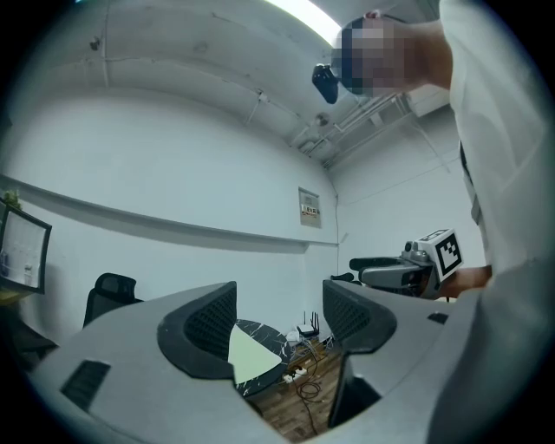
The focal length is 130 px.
Q1. What's the z-distance of the point at (238, 273) from the camera?
A1. Roughly 116.4 cm.

Q2. Need depth of the point at (246, 309) from the camera.
A2. That's 110.5 cm.

Q3. Depth estimate for the point at (266, 231), please.
A3. It's roughly 129.9 cm from the lens.

Q4. How far is the point at (311, 212) from me, looking through this camera?
A4. The point at (311, 212) sits about 181.8 cm away.

Q5. Please report the distance between the lens and the point at (387, 181).
A5. About 154.1 cm from the camera.

